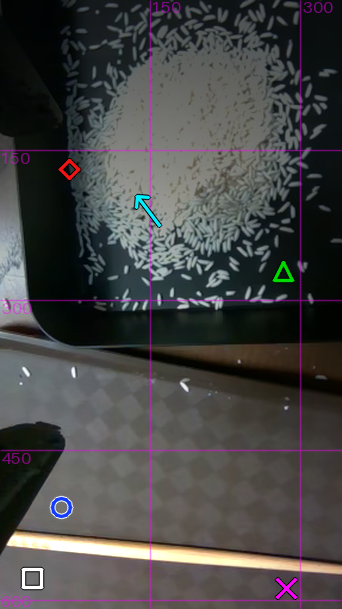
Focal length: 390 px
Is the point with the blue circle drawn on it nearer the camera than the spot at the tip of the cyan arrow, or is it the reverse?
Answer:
The spot at the tip of the cyan arrow.
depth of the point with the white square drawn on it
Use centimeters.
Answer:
26 centimetres.
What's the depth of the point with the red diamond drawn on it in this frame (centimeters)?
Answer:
21 centimetres.
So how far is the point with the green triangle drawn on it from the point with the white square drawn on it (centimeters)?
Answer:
25 centimetres.
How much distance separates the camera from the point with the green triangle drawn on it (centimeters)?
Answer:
20 centimetres.
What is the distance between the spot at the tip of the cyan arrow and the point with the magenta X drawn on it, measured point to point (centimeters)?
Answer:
23 centimetres.
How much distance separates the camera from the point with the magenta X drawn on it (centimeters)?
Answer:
23 centimetres.
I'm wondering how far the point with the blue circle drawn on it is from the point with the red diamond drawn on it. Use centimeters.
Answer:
20 centimetres.
